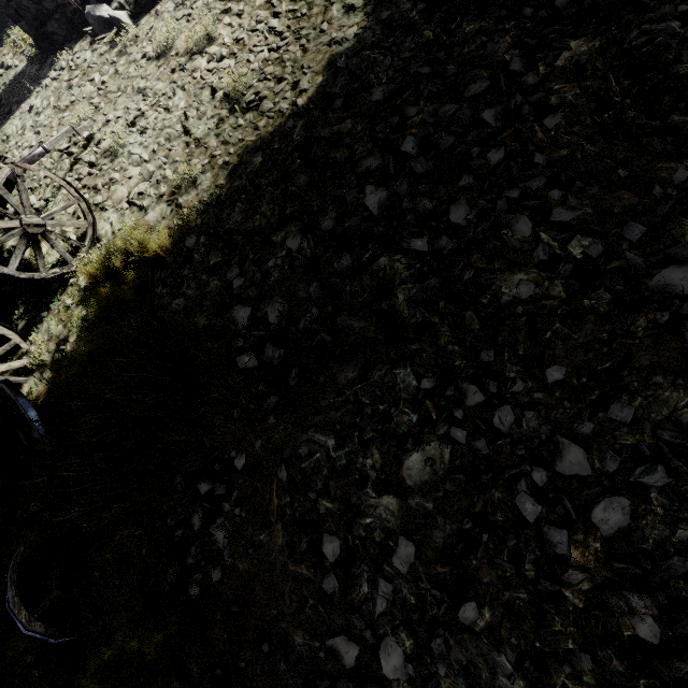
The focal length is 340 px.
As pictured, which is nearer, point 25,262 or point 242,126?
point 242,126

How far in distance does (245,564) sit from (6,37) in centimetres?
1083

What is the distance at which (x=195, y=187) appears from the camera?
3.87 meters

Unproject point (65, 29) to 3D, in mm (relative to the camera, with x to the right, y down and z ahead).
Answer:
(-4916, -5542, 6062)

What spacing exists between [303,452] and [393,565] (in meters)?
0.94

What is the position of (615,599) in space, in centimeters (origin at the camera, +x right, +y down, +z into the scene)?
(137, 129, 173)

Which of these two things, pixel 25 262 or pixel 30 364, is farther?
pixel 25 262

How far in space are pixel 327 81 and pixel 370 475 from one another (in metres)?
3.89

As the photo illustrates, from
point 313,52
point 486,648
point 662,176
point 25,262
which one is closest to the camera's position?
point 486,648

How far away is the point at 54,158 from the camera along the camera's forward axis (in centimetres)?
518

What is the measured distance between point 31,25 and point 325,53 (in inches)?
240

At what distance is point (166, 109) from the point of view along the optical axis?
14.8 ft

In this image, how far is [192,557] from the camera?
2.64 metres

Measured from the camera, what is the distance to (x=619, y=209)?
89.2 inches

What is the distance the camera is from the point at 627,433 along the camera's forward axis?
1.93 meters

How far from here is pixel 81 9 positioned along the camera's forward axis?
5.82m

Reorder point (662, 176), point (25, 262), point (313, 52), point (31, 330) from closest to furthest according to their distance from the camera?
point (662, 176) < point (313, 52) < point (31, 330) < point (25, 262)

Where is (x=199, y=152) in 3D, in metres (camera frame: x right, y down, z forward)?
(-1.69, -2.25, 4.03)

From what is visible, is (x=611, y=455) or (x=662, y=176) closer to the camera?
(x=611, y=455)

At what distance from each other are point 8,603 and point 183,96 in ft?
18.3

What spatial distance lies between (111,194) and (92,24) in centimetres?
377

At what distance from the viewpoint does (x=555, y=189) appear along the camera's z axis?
2.43 meters

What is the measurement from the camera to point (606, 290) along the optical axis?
85.0 inches
